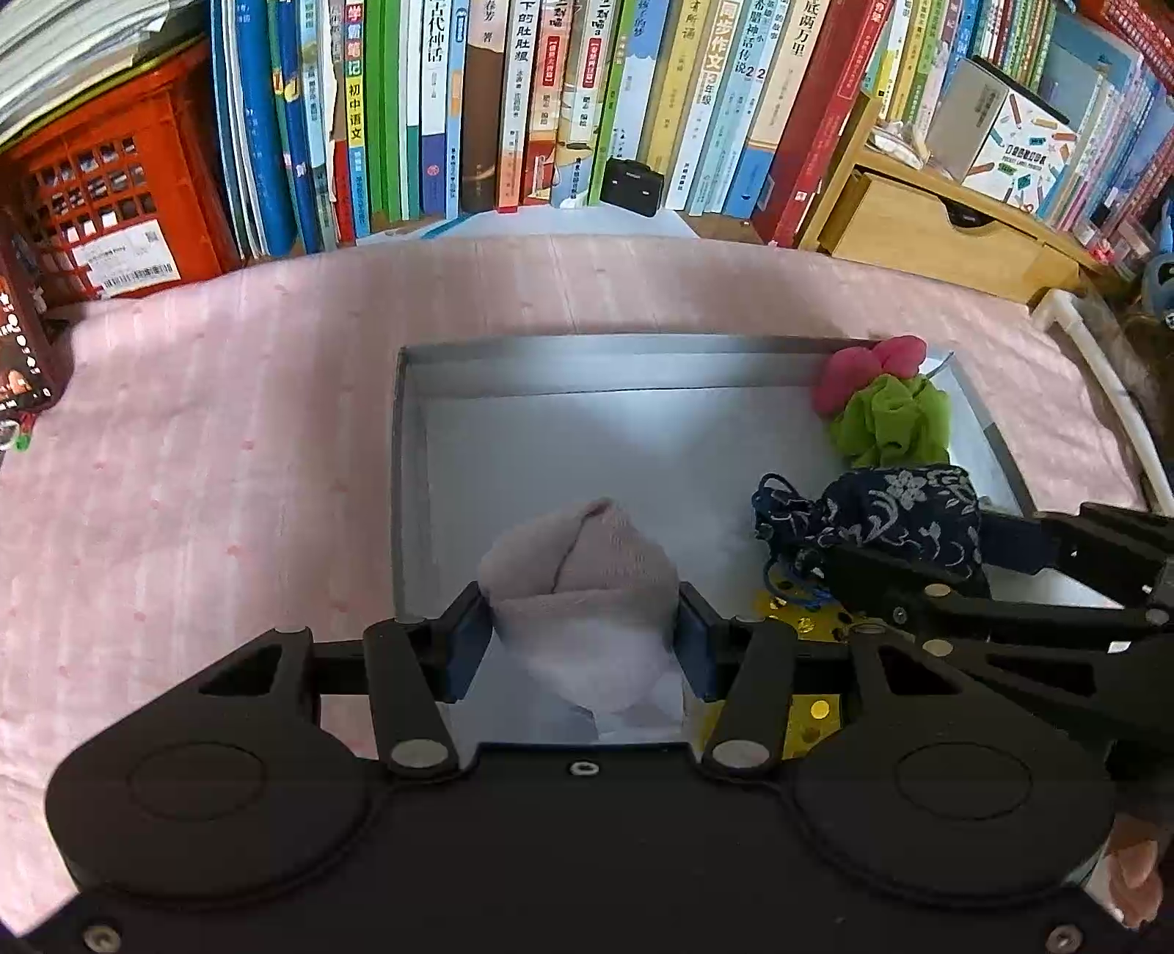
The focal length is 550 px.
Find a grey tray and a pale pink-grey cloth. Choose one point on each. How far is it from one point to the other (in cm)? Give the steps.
Grey tray: pixel (588, 348), depth: about 21.9 cm
Pale pink-grey cloth: pixel (580, 578), depth: about 12.3 cm
Gap across the image: about 7.2 cm
Depth gap = 21.9 - 12.3 = 9.6 cm
Total distance = sqrt(gap across the image^2 + depth gap^2) = sqrt(7.2^2 + 9.6^2) = 12.0 cm
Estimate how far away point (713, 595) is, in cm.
19.6
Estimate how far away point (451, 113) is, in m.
0.25
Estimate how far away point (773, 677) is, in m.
0.08
